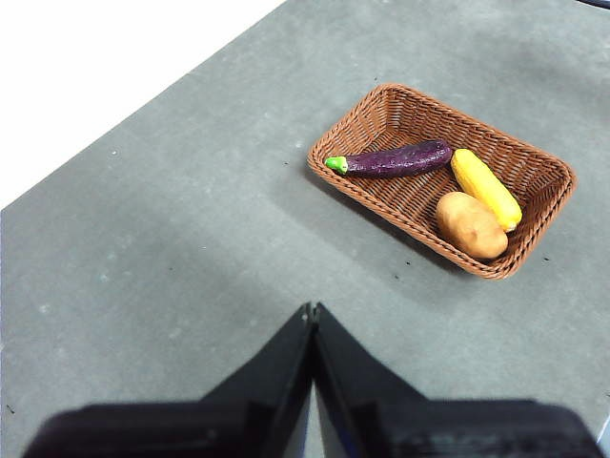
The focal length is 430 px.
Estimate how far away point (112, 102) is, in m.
0.72
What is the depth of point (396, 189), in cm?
60.2
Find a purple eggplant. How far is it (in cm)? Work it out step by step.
Pixel: (426, 156)
Edges: (337, 172), (452, 152)
Apparent size = √((452 - 337)² + (172 - 152)²) = 117 px
Physical size ≈ 15.8 cm
Depth = focal length · physical size / apparent size = 430 · 15.8 / 117 = 58.1 cm
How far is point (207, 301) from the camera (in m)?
0.55
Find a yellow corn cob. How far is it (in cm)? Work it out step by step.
Pixel: (477, 180)
Edges: (476, 197), (496, 177)
Apparent size = √((496 - 476)² + (197 - 177)²) = 28 px
Physical size ≈ 3.8 cm
Depth = focal length · physical size / apparent size = 430 · 3.8 / 28 = 58.4 cm
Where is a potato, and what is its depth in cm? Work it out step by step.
Pixel: (469, 224)
Edges: (437, 205), (506, 247)
Apparent size = √((506 - 437)² + (247 - 205)²) = 81 px
Physical size ≈ 9.2 cm
Depth = focal length · physical size / apparent size = 430 · 9.2 / 81 = 48.8 cm
